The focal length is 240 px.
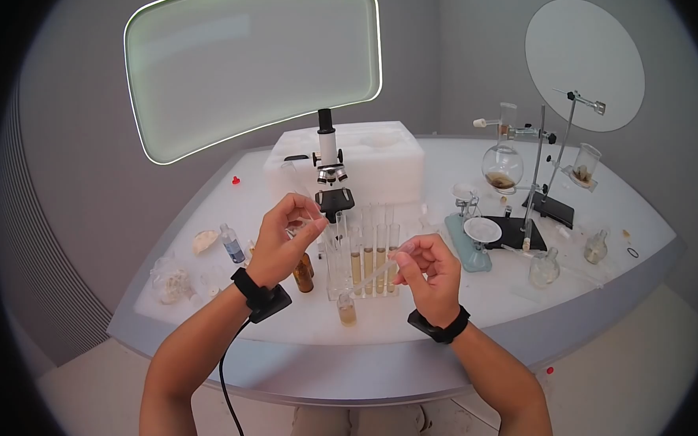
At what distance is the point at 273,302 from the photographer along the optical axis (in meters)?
0.31

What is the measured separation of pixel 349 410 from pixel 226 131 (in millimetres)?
1480

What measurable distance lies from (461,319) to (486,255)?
0.24 m

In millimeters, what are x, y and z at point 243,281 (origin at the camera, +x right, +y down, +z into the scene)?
(-134, 80, 281)

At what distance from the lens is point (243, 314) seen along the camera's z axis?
273mm

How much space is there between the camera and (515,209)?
62.0 centimetres

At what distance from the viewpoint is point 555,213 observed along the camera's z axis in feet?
1.84

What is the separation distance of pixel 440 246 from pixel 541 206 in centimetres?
60.1

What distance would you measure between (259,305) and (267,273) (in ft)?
0.17

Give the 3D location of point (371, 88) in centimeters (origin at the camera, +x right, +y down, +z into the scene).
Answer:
(16.0, -97.4, 164.4)

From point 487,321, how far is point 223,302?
43.6 centimetres

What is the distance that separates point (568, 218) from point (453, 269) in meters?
0.62

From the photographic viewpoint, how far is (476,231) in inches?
17.38

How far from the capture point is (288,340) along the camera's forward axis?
383 millimetres

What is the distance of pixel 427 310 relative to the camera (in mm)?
283

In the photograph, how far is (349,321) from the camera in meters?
0.40

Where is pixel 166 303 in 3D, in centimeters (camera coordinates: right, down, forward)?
(-41.7, 19.6, 41.0)

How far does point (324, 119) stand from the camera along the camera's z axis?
1.507ft
